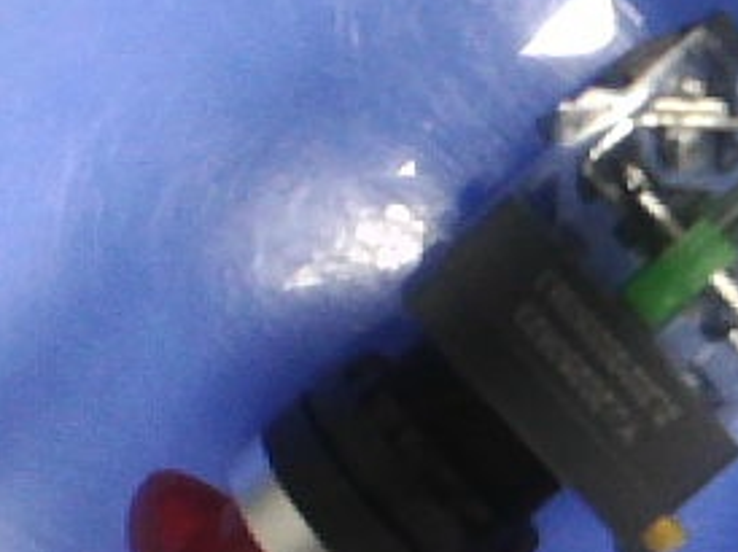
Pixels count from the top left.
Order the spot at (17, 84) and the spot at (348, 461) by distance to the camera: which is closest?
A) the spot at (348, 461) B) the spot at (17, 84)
A
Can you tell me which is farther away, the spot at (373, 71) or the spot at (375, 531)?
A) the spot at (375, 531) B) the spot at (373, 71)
B
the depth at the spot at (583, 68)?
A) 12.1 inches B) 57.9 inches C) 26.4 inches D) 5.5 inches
D
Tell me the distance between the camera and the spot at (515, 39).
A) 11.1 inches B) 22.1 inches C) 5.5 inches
C
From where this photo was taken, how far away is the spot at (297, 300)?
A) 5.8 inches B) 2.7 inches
A
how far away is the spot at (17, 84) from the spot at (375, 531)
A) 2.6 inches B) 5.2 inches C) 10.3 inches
A
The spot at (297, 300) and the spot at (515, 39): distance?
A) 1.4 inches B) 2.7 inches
A
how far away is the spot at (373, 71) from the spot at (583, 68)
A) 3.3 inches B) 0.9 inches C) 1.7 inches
B
